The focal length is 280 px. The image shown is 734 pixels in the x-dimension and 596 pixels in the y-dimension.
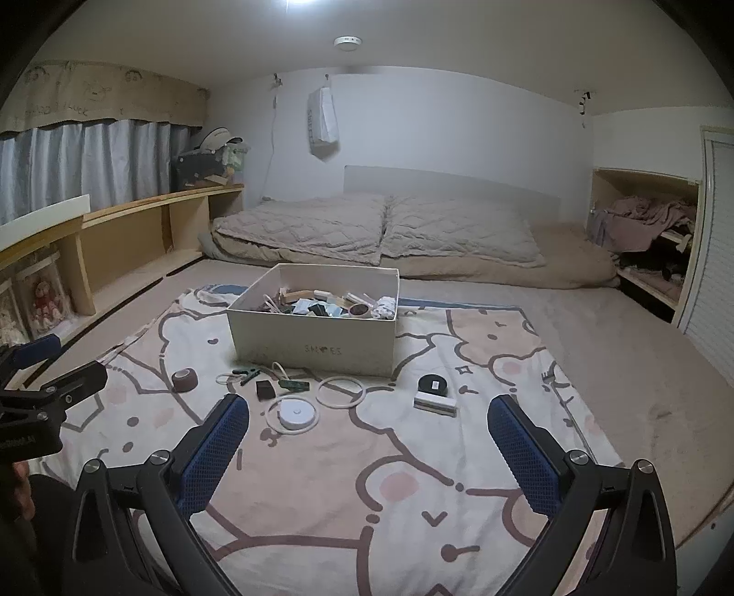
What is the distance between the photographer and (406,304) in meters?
0.778

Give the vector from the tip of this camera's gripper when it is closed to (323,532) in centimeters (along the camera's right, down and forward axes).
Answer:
(-4.8, 18.6, 9.7)

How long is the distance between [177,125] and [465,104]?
1465 millimetres

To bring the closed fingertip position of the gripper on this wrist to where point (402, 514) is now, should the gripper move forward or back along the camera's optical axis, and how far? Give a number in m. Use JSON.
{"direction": "forward", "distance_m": 0.120}

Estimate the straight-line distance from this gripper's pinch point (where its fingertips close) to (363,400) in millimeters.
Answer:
313

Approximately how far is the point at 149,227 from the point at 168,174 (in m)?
0.311

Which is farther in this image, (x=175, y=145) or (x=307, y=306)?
(x=175, y=145)

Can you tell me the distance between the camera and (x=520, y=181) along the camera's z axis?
119.0 cm

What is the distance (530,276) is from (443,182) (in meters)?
0.622

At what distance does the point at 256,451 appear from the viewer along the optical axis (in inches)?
12.42

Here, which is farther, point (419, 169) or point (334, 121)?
point (419, 169)

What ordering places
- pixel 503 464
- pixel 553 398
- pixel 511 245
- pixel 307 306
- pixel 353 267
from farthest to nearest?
pixel 511 245
pixel 353 267
pixel 307 306
pixel 553 398
pixel 503 464

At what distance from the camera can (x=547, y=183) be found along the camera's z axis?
3.847ft

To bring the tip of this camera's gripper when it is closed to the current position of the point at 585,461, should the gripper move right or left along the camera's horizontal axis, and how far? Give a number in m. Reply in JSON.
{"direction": "right", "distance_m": 0.062}

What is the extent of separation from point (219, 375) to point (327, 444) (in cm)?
25.1

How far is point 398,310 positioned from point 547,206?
1.187m

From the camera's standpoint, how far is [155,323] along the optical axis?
0.521m

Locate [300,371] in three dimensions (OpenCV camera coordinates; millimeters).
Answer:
(-123, 100, 488)

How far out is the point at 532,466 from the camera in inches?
2.62

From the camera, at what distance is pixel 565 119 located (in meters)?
0.983

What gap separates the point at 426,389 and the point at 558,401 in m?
0.246

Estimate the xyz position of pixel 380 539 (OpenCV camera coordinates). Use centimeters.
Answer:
(1.1, 22.7, 22.0)

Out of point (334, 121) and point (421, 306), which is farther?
point (334, 121)

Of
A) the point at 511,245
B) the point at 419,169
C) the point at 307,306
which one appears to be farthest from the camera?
the point at 419,169

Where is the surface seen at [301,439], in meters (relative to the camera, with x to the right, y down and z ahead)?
(-0.091, 0.166, 0.346)

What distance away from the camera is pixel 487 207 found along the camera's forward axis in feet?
3.699

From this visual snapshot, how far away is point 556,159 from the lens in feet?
3.621
